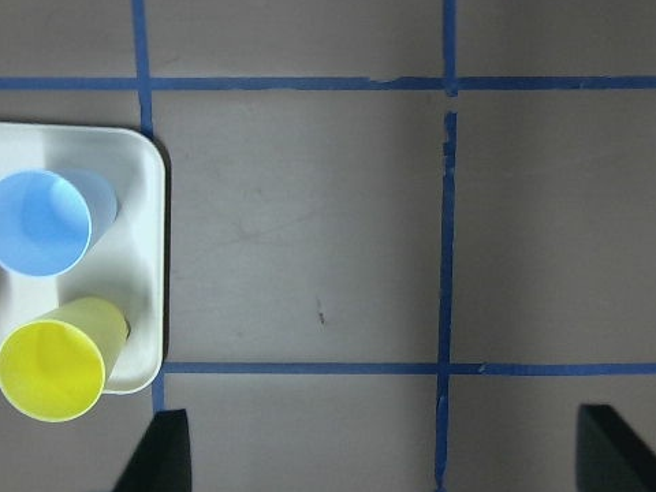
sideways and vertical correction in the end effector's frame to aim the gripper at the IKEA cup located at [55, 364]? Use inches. You'd move 9.1 in left and 4.5 in down.
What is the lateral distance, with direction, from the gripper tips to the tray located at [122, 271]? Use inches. Something like 7.3 in left.
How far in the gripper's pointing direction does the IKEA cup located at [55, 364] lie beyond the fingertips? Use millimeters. Around 323 mm forward.
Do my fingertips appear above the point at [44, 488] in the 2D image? Yes.
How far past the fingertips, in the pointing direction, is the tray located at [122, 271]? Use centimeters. Something like 35.5 cm.
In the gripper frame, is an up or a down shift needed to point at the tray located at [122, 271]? The gripper should go down.
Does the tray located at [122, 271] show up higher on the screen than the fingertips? Yes.
